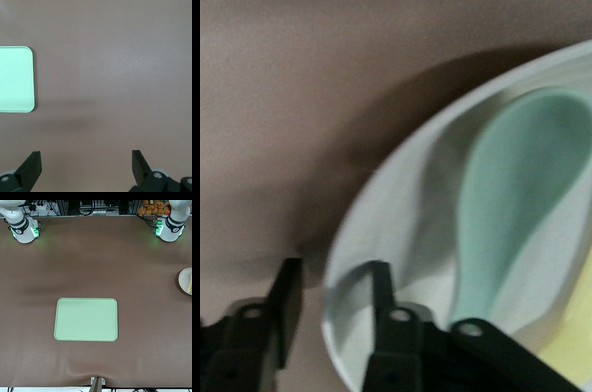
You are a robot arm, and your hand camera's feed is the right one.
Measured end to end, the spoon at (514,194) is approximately 7.3 centimetres.
